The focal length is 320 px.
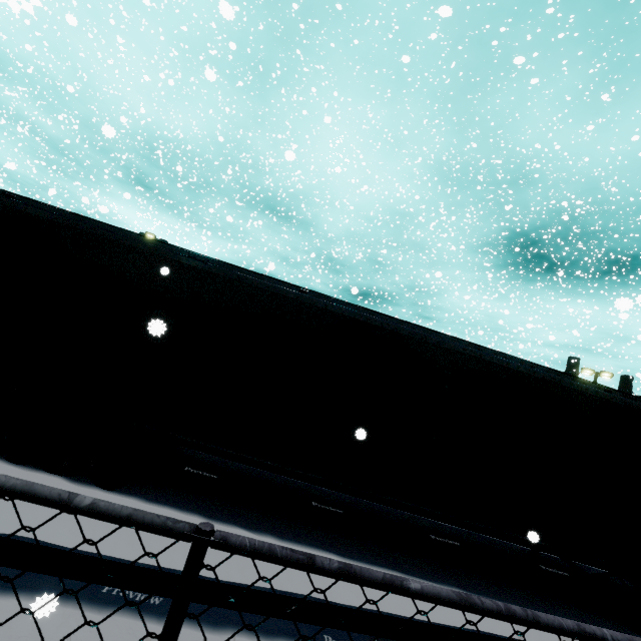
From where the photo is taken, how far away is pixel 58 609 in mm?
3121

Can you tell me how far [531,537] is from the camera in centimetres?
453

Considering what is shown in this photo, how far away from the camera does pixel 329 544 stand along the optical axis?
16.3ft

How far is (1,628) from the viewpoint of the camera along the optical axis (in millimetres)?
2807

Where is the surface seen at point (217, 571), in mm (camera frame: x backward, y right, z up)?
(-3615, -1158, -2830)

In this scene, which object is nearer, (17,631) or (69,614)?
(17,631)

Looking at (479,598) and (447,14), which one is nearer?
(479,598)

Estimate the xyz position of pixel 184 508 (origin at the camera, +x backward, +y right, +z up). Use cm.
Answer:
(-469, -199, -275)

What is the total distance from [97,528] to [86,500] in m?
4.07

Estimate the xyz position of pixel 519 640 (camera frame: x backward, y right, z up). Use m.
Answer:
(-4.89, 3.03, -4.88)

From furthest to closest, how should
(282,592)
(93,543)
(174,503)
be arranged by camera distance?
(174,503) → (282,592) → (93,543)

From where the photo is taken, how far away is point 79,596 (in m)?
3.32

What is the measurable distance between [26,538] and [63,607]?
126cm

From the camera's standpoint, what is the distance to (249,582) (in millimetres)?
3598

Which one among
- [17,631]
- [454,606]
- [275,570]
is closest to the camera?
[454,606]

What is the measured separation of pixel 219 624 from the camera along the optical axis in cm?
352

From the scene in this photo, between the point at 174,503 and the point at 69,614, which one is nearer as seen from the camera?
the point at 69,614

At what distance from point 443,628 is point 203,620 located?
286cm

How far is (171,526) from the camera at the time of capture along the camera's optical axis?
790mm

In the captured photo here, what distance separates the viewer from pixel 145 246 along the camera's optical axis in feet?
16.6

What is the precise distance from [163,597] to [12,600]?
1.38m

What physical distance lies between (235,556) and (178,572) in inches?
31.6

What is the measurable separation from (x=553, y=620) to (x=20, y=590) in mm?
4692
